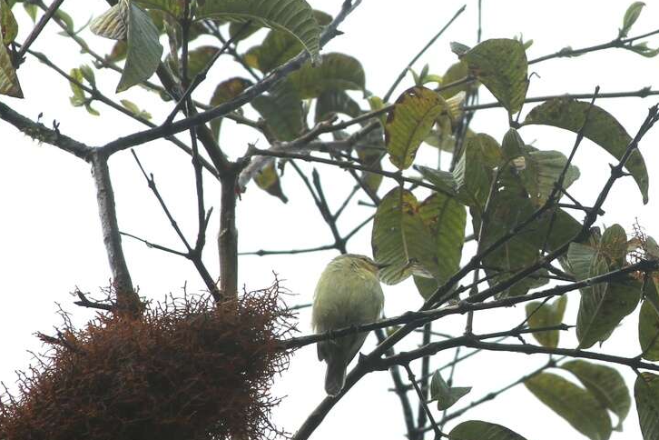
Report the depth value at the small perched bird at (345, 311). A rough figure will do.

1.5 m.

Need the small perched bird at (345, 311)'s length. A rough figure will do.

0.1 m.

